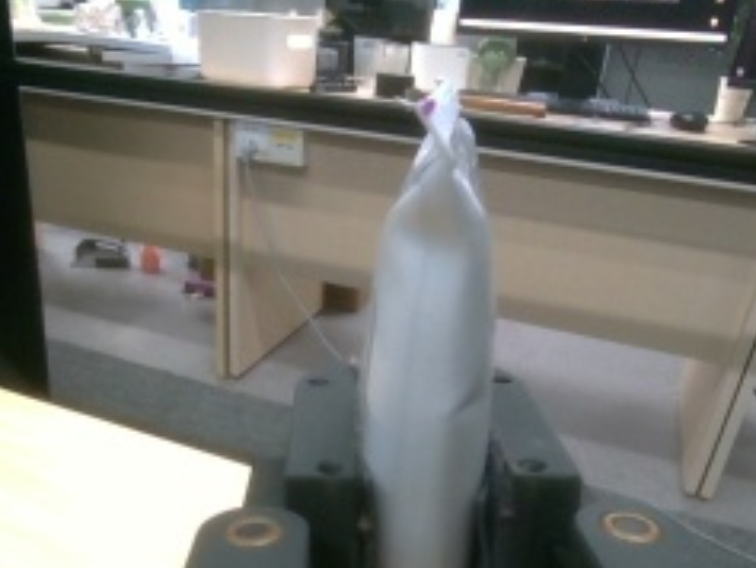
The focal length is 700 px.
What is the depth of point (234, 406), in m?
1.688
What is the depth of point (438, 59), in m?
1.588
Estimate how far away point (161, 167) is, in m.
1.611
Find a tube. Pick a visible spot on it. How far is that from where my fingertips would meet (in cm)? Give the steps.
Where the fingertips would meet: pixel (395, 414), depth ≈ 11.2 cm
Tube: pixel (429, 311), depth ≈ 7.5 cm
Forward = object depth − fingertip depth = 7.5 − 11.2 = -3.7 cm
Right of the fingertips ≈ 0.1 cm
Down from the fingertips ≈ -1.3 cm
Total distance = √(forward² + right² + down²) = √((-3.7)² + 0.1² + (-1.3)²) = 3.9 cm
